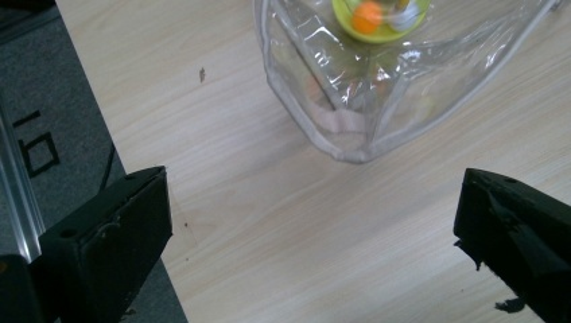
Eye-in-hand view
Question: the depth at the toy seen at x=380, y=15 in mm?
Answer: 277 mm

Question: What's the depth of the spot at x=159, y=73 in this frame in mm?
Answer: 305 mm

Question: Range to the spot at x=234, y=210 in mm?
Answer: 280 mm

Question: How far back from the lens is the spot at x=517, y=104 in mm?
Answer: 281 mm

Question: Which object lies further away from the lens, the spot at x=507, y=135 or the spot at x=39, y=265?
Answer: the spot at x=507, y=135

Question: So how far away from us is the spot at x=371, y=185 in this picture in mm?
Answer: 277 mm

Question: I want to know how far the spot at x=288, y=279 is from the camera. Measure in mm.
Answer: 267 mm

